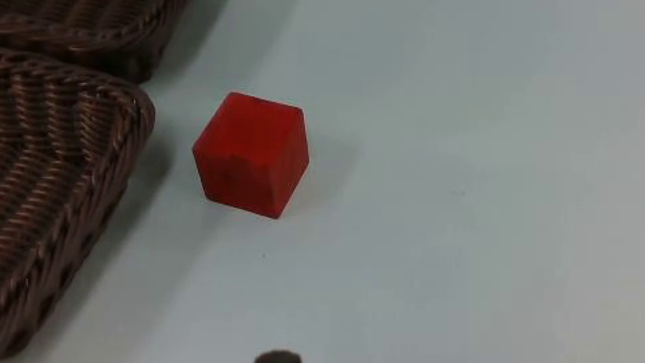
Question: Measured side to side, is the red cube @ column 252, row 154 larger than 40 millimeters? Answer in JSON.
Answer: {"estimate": true}

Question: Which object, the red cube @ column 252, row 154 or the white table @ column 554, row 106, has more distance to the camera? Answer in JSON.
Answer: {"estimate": "white table"}

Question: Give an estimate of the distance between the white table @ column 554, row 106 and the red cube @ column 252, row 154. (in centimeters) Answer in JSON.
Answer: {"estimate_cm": 20.8}

